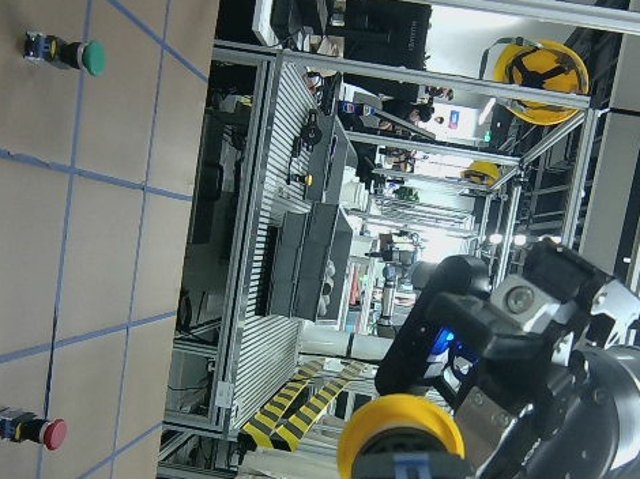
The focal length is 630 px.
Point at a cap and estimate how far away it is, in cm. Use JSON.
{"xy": [93, 53], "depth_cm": 70.5}
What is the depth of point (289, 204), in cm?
229.2
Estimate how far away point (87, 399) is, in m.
1.000
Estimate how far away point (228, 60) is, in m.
1.916
